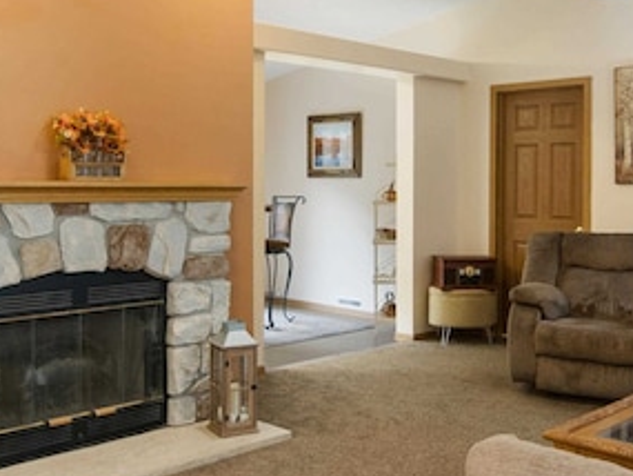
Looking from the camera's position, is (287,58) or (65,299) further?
(287,58)

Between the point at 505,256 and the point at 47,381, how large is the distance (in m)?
4.12

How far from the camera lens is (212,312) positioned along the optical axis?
14.3 feet

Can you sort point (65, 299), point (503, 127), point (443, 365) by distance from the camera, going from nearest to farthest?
point (65, 299)
point (443, 365)
point (503, 127)

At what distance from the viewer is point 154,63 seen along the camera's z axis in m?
4.23

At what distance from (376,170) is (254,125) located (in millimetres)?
2709

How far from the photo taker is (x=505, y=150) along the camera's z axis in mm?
6882

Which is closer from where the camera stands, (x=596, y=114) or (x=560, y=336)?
(x=560, y=336)

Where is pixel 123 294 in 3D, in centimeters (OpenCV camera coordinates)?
(-91, 26, 407)

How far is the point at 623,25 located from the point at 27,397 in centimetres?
466

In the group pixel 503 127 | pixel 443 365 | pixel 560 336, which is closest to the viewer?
pixel 560 336

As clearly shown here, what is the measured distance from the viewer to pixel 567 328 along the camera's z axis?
4.85 metres

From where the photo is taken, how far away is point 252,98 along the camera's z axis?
188 inches

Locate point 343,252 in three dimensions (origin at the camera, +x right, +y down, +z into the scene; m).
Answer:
(0.26, 0.13, 8.13)

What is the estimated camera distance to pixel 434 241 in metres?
6.90

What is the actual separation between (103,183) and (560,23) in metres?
4.06

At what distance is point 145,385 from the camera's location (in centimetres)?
418

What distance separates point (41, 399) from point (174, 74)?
5.55 ft

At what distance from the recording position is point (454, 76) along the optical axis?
6836 mm

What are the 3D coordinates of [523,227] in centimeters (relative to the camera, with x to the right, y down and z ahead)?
(167, -8, 681)

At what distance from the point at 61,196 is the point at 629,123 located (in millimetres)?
4061

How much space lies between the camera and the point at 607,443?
2632 millimetres

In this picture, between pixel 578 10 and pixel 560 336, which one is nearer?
pixel 560 336
